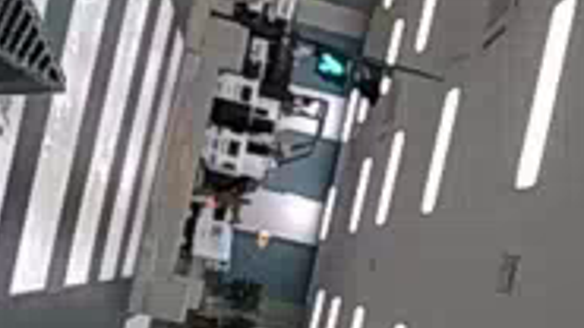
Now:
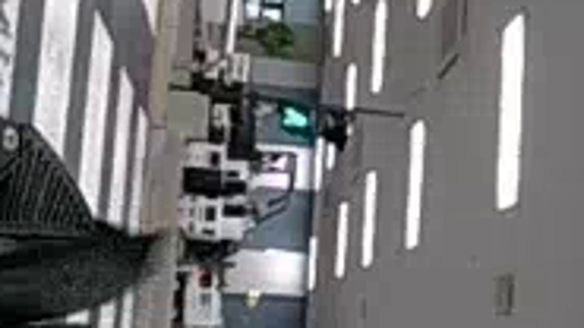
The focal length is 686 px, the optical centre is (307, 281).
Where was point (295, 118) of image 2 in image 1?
[331, 65]
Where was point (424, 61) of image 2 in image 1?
[472, 28]
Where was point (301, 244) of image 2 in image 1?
[319, 193]
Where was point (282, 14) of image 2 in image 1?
out of view
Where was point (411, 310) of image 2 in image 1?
[415, 275]
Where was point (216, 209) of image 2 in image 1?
[240, 145]
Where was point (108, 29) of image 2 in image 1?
out of view
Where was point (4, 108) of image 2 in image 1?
[41, 9]
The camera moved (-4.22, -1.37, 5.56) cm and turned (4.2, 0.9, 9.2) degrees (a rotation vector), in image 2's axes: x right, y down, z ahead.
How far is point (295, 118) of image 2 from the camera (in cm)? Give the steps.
Match in image 1: (331, 65)
Lens distortion: small
With the camera's turn undone = (331, 65) rotated by (-4.2, -0.9, -9.2) degrees = (290, 119)
Parallax in x = 290 - 295 = -5 px, too small to triangulate
Estimated depth: about 690.0 cm
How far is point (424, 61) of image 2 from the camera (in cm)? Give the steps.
Match in image 1: (472, 28)
Lens distortion: small
With the camera's turn undone = (472, 28) rotated by (-4.2, -0.9, -9.2) degrees = (419, 63)
Parallax in x = 419 - 424 = -5 px, too small to triangulate
Estimated depth: about 676.5 cm
